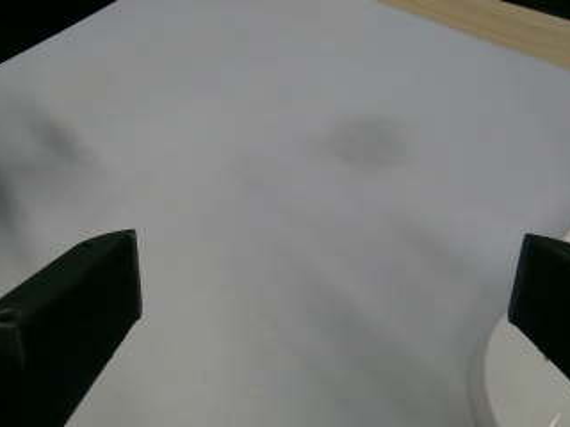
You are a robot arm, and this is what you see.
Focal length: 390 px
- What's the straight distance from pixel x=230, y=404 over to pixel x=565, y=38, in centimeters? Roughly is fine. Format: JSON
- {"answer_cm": 43}
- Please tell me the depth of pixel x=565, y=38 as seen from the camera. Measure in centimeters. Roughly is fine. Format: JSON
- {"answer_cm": 36}
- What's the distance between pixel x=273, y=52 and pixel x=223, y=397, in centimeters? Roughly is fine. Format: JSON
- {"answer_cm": 32}
